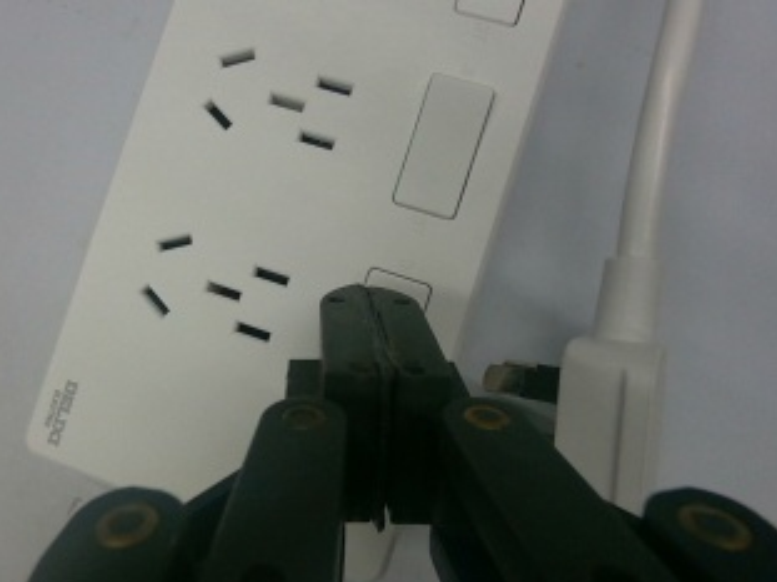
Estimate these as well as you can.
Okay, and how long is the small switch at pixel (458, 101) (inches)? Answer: 1.2 in.
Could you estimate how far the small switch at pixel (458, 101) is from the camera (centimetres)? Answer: 11.5 cm.
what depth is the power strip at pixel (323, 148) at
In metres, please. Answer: 0.121 m.
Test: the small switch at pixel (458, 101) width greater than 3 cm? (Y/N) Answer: N.
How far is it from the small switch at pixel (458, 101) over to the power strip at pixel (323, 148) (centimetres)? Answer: 3.0 cm.
